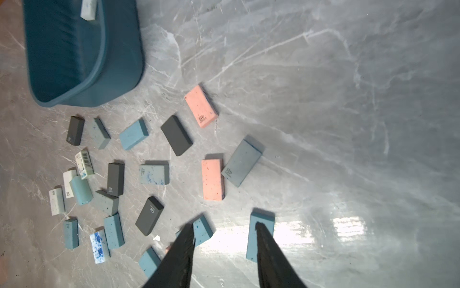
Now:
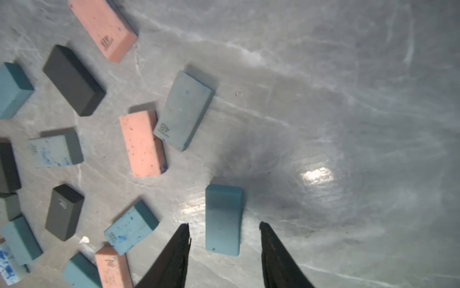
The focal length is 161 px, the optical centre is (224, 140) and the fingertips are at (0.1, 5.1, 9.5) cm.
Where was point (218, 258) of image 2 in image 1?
[253, 268]
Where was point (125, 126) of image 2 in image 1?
[204, 166]
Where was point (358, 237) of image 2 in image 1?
[358, 268]
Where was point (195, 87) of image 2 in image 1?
[251, 151]
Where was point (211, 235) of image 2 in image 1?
[251, 248]
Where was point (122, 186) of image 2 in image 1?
[191, 203]
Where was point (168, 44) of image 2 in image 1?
[236, 122]
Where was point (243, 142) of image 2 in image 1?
[277, 187]
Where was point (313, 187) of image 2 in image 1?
[325, 225]
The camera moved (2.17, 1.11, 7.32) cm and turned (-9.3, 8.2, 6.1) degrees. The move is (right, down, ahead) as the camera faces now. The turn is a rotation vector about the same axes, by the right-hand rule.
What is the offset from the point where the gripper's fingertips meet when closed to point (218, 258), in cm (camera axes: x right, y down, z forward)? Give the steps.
Match in image 1: (253, 268)
Lens distortion: small, but non-square pixels can throw off triangulation
Estimated depth ≈ 13.0 cm
Right of the camera ≈ -0.5 cm
Down from the camera ≈ 8.9 cm
From the fingertips = (right, down, depth) − fingertips = (-0.5, 8.9, 13.0) − (0.1, 5.1, 9.5) = (-0.6, 3.8, 3.5) cm
If I closed now, would that point be between the fingertips? no
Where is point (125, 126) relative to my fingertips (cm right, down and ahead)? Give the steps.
Match in image 1: (204, 166)
Lens distortion: small
With the camera's turn undone = (204, 166) rotated by (9.3, -8.2, -6.1) degrees = (182, 143)
Disparity in x = 182 − 125 = 57 px
Pixels from centre = 182 − 224 = -42 px
Depth = (focal length × move right − pixels from centre × move ahead) / disparity = (161 × 2.17 − (-42) × 7.32) / 57 = (349.37 − (-307.44)) / 57 = 656.81 / 57 = 11.5 cm
Right of the camera = (x − centre x) × depth / focal length = (125 − 224) × 11.5 / 161 = -7.1 cm
Down from the camera = (y − centre y) × depth / focal length = (126 − 140) × 11.5 / 161 = -1.0 cm
From the fingertips = (right, down, depth) − fingertips = (-7.1, -1.0, 11.5) − (0.1, 5.1, 9.5) = (-7.2, -6.1, 2.0) cm
If I closed now, would that point be between the fingertips? no
